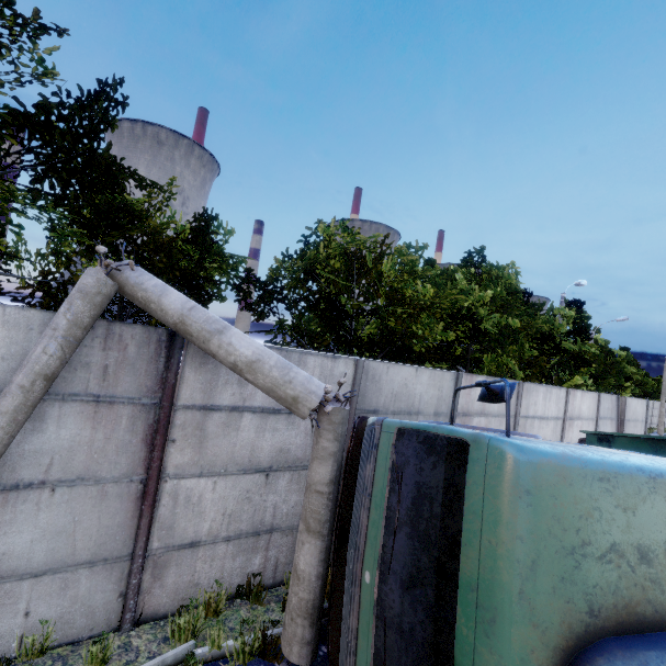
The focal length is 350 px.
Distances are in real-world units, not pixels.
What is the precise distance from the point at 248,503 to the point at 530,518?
399 cm

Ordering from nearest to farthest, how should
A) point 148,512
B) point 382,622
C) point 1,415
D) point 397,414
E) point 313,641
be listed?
point 382,622 → point 1,415 → point 313,641 → point 148,512 → point 397,414

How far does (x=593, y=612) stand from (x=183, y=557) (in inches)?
179

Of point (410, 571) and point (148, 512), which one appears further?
point (148, 512)

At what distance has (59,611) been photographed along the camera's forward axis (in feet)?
13.1

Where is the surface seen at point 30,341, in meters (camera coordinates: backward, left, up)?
(-3.73, 3.26, -0.09)

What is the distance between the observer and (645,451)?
381cm

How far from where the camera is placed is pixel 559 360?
662 inches

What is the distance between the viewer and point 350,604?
3.51m

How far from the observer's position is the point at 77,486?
4.03 metres

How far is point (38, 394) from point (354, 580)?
12.1 feet

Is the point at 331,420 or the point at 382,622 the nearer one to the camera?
the point at 382,622

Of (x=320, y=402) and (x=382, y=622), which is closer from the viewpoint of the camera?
(x=382, y=622)

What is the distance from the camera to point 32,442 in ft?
12.4

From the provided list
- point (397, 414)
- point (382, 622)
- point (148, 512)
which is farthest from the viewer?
point (397, 414)

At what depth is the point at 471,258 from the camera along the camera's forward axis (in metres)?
12.5

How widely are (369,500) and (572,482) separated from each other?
187cm

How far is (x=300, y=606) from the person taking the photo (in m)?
4.06

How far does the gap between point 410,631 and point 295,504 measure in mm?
2829

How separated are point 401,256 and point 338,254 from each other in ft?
6.28

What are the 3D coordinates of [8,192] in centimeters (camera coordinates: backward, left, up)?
(-555, 525, 227)

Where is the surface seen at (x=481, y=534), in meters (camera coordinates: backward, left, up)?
(-2.43, -1.00, -1.37)

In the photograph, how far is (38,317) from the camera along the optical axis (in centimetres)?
376
